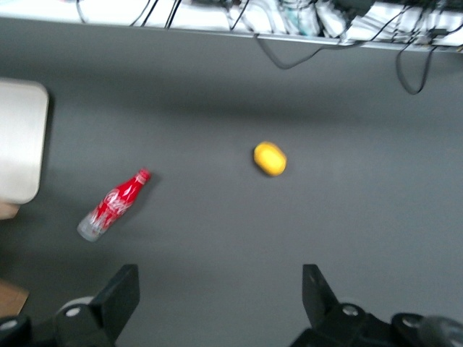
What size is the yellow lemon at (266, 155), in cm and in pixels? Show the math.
Actual size ≈ 8.7 cm
Opposite edges: (256, 145), (283, 172)
Apparent size = √((283 - 256)² + (172 - 145)²) = 38 px
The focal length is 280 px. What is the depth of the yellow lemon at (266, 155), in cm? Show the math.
Distance = focal length × actual size / apparent size = 280 × 8.7 / 38 = 64.1 cm
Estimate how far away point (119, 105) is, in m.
0.644
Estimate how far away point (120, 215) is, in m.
0.618
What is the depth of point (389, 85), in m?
0.679
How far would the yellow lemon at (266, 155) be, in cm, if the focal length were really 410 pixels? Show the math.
Distance = focal length × actual size / apparent size = 410 × 8.7 / 38 = 93.9 cm
